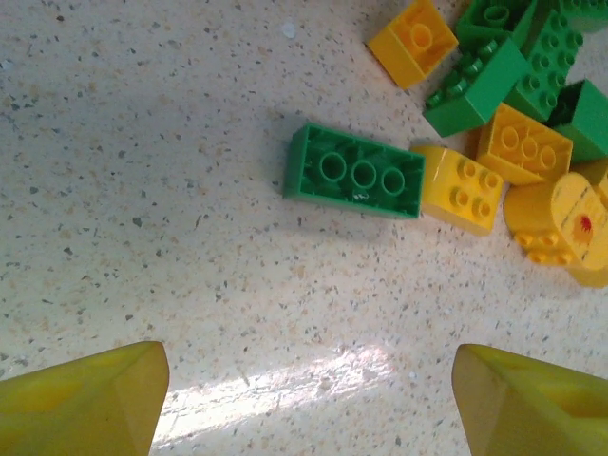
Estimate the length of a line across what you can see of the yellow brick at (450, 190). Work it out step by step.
True size ≈ 3.5 cm
Opposite edges: (439, 218), (465, 157)
Size in the image = √((465 - 439)² + (218 - 157)²) = 66 px
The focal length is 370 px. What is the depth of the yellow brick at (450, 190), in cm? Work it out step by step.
Depth = focal length · true size / size in the image = 370 · 3.5 / 66 = 19.6 cm
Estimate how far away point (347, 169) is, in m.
0.170
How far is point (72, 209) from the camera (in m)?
0.147
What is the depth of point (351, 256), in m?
0.192
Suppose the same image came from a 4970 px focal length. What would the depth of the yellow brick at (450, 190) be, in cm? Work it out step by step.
Depth = focal length · true size / size in the image = 4970 · 3.5 / 66 = 263.6 cm
